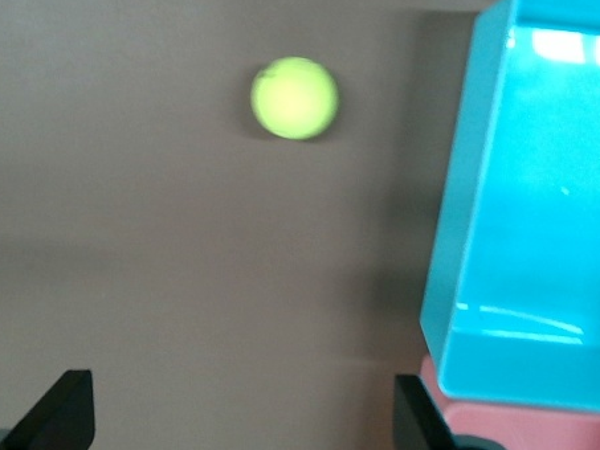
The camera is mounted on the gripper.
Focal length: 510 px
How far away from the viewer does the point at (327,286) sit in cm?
50.1 centimetres.
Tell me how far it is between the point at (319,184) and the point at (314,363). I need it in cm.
18.2 centimetres.
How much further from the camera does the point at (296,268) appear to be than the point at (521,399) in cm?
6.6 centimetres.
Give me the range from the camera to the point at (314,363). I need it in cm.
52.2 centimetres.
